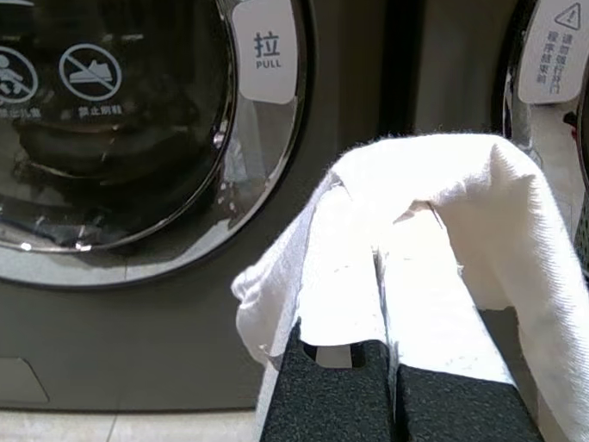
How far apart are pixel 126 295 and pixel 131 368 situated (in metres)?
0.151

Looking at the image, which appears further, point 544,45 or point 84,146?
point 84,146

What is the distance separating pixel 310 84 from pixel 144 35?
0.497 ft

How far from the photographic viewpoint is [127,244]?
2.058 feet

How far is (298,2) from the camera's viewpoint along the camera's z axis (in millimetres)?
469

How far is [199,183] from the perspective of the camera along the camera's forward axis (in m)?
0.584

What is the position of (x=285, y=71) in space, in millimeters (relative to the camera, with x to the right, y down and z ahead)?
(-7, -134, 503)

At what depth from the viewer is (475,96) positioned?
1.607 feet

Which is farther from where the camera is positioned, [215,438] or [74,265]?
[215,438]

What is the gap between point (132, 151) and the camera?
1.871ft

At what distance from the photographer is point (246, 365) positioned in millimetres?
789

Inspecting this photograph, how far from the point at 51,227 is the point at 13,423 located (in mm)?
421

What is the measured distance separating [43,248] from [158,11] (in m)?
0.300

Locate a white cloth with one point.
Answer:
[543,247]

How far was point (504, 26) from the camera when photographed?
0.446 metres

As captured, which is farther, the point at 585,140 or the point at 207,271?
the point at 207,271

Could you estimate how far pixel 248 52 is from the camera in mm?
492

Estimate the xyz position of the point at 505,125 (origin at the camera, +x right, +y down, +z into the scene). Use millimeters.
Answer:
(191, -87, 499)
